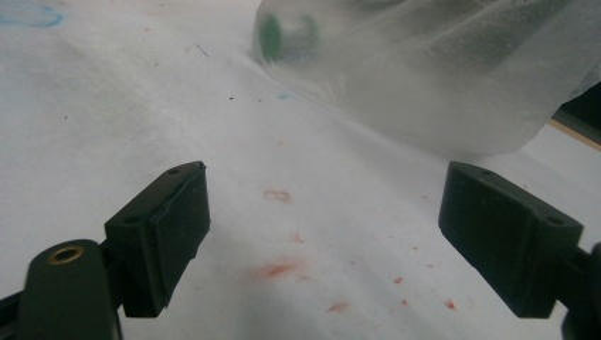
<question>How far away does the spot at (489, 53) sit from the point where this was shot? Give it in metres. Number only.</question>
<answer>0.192</answer>
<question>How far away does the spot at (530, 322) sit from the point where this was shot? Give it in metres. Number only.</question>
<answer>0.155</answer>
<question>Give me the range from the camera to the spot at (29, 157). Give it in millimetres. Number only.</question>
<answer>148</answer>
